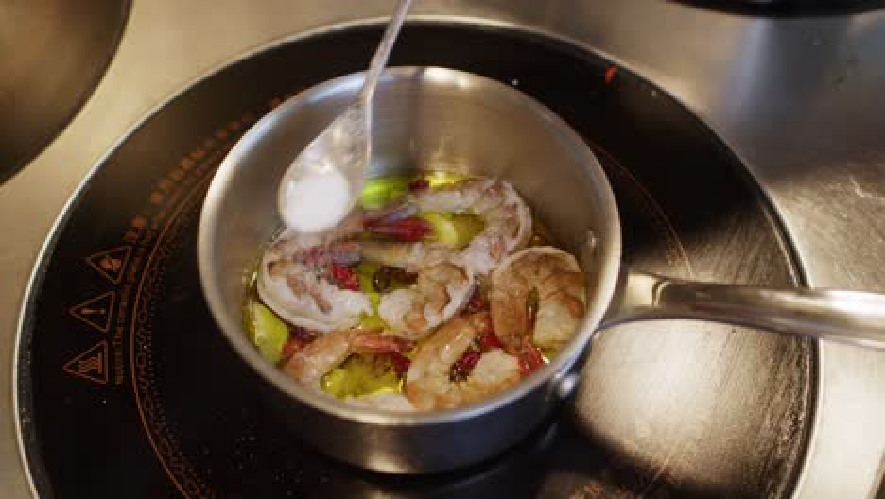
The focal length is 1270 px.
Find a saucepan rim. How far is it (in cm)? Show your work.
Location: (413, 418)
Endpoints: (197, 256), (617, 252)
Apparent size = sqrt((617 - 197)^2 + (256 - 252)^2) = 420 px
Actual size ≈ 16.0 cm
Depth = focal length * actual size / apparent size = 1270 * 16.0 / 420 = 48.4 cm
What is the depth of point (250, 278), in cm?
56.5
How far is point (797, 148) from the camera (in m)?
0.60
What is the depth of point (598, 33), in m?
0.64
